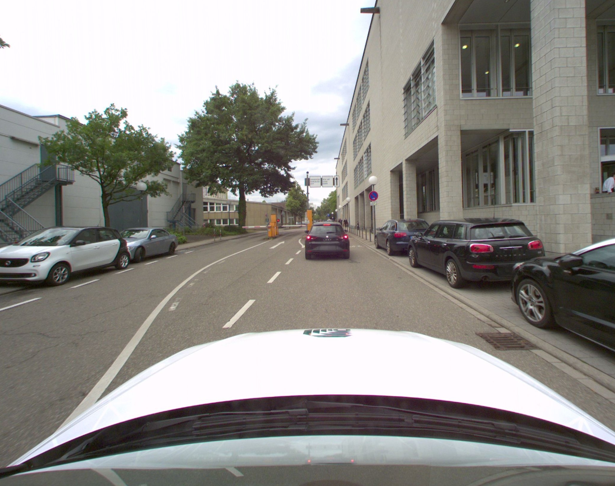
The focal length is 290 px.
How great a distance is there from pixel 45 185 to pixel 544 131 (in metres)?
25.0

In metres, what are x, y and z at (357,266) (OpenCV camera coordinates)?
(1.66, 0.74, 9.40)

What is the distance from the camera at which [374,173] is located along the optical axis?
26.3 m

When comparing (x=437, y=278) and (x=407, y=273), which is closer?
(x=437, y=278)

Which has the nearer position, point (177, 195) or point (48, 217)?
point (48, 217)

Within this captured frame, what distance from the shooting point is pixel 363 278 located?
25.0 feet

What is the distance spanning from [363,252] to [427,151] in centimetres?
628

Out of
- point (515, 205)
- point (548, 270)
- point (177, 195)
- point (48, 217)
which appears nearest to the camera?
point (548, 270)

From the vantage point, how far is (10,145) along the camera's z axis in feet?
54.7

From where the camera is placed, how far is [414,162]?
53.4 feet

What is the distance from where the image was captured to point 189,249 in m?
18.4

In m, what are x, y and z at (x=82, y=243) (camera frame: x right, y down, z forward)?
(-6.49, -0.01, 8.80)

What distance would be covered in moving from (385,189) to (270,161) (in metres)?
23.5

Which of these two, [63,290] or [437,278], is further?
[63,290]

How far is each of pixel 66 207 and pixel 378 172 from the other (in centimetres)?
2307

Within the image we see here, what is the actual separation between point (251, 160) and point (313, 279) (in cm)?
2942

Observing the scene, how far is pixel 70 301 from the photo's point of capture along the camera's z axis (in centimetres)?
631

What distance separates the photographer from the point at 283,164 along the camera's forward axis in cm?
3546

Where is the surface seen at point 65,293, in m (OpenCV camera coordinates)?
(-5.57, 1.13, 7.14)

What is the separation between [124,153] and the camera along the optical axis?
15.7m

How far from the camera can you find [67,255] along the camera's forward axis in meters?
8.42

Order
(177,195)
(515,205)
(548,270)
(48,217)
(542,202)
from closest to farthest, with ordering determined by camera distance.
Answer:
(548,270), (542,202), (515,205), (48,217), (177,195)

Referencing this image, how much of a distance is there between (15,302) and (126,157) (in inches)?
427
